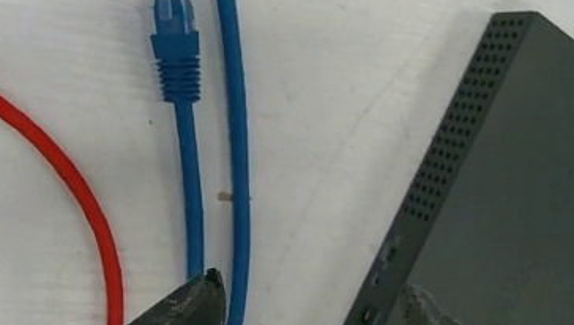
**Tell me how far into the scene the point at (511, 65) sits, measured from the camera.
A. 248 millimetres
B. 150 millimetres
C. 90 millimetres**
A.

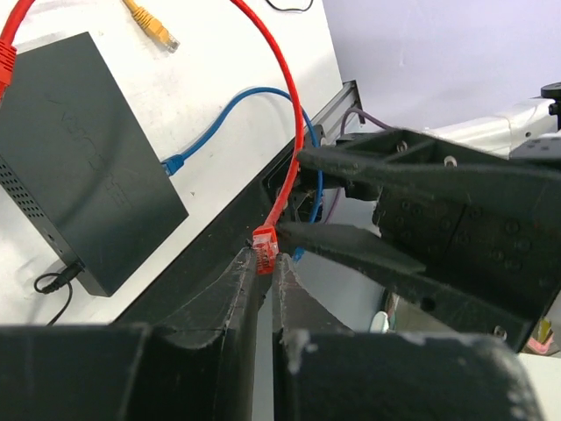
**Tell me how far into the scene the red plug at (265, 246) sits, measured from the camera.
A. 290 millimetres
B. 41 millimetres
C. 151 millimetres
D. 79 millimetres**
C.

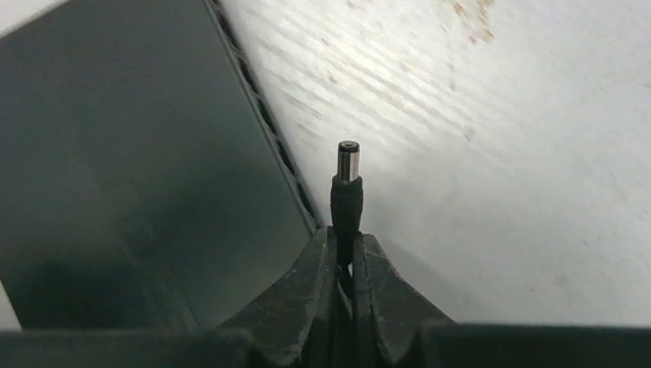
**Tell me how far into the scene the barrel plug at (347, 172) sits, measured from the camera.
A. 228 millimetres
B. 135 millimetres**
B.

